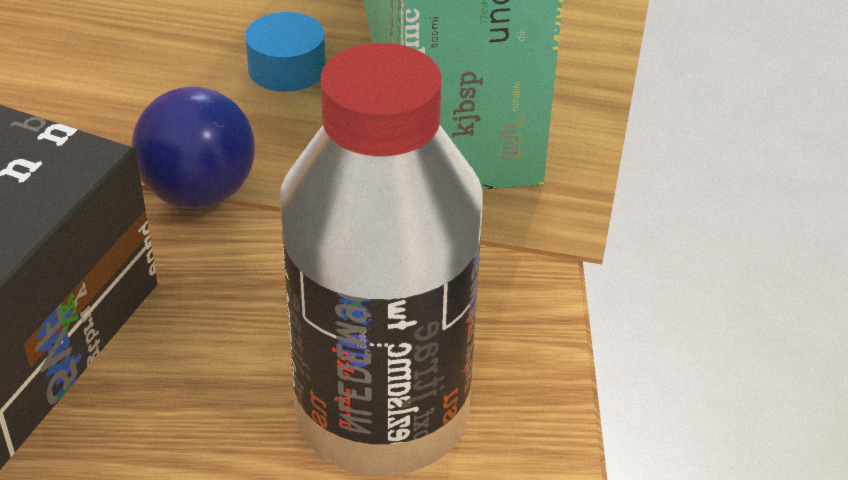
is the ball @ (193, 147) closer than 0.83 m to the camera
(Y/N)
Y
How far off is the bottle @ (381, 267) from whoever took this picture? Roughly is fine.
0.34 m
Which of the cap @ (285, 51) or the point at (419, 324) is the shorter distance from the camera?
the point at (419, 324)
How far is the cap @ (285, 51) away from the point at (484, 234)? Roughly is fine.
0.11 m
